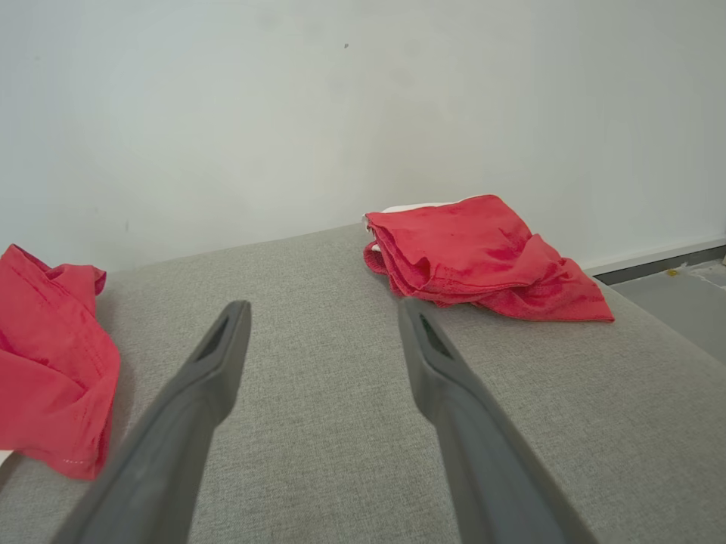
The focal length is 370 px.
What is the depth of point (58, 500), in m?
0.188
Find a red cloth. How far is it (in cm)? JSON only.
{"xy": [463, 254], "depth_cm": 27.7}
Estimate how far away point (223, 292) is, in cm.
34.4
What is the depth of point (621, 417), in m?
0.204
